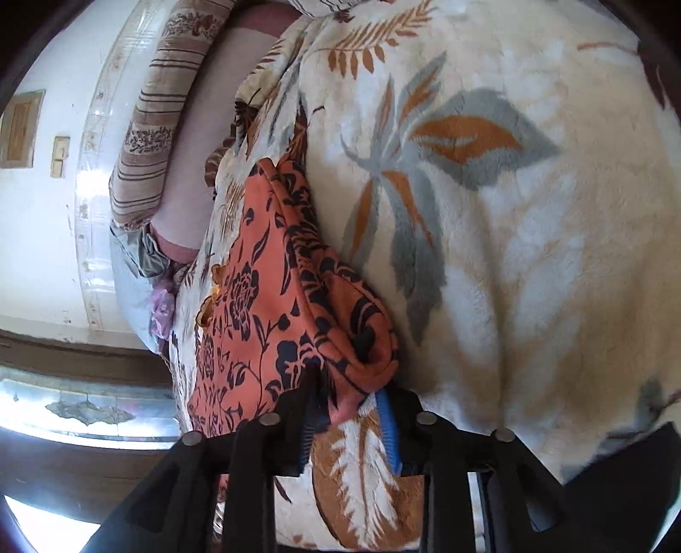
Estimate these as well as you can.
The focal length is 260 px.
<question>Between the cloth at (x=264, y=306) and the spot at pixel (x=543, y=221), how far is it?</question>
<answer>Somewhere around 0.174 m.</answer>
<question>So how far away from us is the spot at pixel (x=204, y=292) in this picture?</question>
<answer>It's 0.491 m away.</answer>
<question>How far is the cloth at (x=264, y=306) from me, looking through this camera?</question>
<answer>0.183 m or so.</answer>
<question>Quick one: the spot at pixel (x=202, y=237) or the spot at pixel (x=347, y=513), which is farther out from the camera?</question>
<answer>The spot at pixel (x=202, y=237) is the more distant one.</answer>
